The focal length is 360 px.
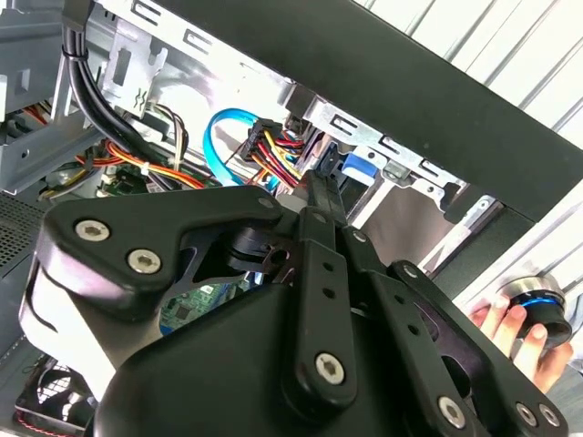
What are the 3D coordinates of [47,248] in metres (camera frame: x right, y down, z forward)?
(-0.046, 0.006, 0.068)

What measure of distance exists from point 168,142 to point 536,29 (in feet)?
1.055

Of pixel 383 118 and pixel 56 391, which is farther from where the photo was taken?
pixel 56 391

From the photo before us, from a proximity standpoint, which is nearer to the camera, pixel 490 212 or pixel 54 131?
pixel 490 212

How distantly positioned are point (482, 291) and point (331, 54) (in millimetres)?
377

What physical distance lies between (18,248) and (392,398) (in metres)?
0.338

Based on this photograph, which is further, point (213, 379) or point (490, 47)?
point (490, 47)

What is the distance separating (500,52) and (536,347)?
285 millimetres

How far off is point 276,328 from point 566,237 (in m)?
0.408

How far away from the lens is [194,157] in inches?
13.73

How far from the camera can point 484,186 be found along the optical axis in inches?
6.32

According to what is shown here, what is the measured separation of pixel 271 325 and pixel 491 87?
0.312 m

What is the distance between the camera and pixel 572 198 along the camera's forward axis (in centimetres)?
34.6

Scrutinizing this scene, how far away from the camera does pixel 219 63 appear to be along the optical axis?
0.480 ft

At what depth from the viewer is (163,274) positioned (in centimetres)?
7.2

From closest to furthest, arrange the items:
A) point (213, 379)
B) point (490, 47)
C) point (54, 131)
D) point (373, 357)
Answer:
point (213, 379), point (373, 357), point (54, 131), point (490, 47)

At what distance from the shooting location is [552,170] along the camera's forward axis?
154mm

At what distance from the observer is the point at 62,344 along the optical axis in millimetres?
72

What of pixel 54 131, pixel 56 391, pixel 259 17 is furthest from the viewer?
pixel 56 391

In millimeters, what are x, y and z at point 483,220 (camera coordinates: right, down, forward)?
(93, 2, 174)

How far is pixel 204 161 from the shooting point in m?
0.350

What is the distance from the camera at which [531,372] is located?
1.219 feet

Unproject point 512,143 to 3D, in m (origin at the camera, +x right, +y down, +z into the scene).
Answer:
(0.093, -0.031, 0.150)
